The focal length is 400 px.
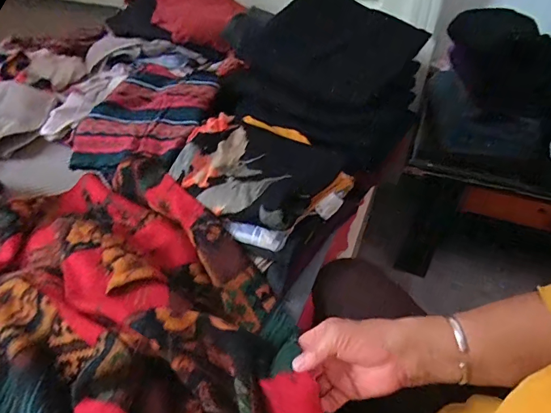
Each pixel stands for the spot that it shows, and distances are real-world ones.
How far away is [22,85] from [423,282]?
1.050 meters

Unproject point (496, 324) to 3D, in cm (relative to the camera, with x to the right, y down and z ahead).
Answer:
(20.8, 11.1, 37.7)

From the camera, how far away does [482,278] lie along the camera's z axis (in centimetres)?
101.5

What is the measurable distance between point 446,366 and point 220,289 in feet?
0.919

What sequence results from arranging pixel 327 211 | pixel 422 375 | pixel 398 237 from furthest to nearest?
pixel 398 237
pixel 327 211
pixel 422 375

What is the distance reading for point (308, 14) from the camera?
72.5 cm

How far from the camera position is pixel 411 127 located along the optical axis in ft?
2.601

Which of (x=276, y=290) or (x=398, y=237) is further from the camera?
(x=398, y=237)

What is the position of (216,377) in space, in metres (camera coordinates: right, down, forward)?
(-0.060, 0.174, 0.408)

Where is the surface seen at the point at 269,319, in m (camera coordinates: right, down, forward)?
(-0.008, 0.143, 0.508)

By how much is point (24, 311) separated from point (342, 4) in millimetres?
662

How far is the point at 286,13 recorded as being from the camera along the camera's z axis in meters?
0.748

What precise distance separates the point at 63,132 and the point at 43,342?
0.470m

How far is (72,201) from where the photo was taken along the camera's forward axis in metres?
0.650

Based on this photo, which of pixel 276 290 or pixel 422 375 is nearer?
pixel 422 375

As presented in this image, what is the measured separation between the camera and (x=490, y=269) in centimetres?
98.7

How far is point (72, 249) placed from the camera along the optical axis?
53.2 centimetres

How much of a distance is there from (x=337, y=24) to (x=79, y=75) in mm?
636

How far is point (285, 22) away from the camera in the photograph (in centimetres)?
76.2

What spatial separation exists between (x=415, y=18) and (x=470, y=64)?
0.290 m

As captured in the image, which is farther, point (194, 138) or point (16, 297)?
point (194, 138)

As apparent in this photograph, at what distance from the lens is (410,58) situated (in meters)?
0.691

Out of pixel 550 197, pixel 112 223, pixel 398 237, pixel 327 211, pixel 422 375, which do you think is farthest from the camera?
pixel 398 237
